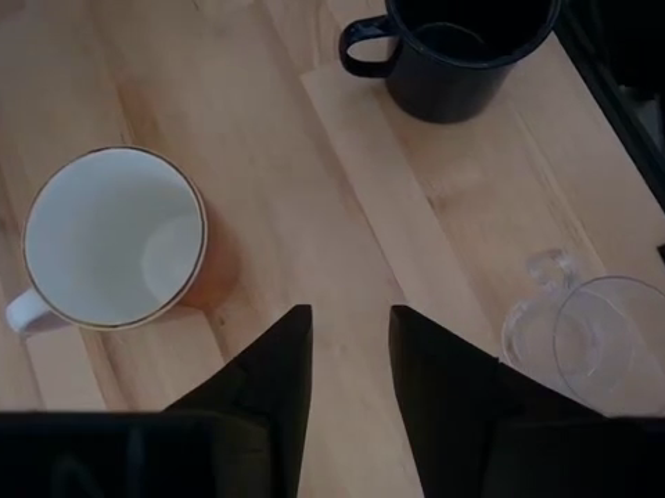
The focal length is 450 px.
Question: The white mug seen at (115,241): how wide, in cm? Answer in JSON.
Answer: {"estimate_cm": 9.4}

